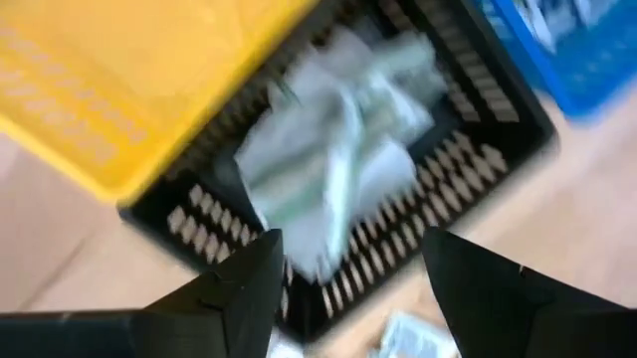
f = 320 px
Compared with the black bin located at x=468, y=149, is the yellow bin located at x=129, y=81 further right or left in the photo?
Answer:
Left.
in the photo, does the black bin located at x=468, y=149 have to go down or up to get to the yellow bin located at x=129, y=81?
Answer:
Up.
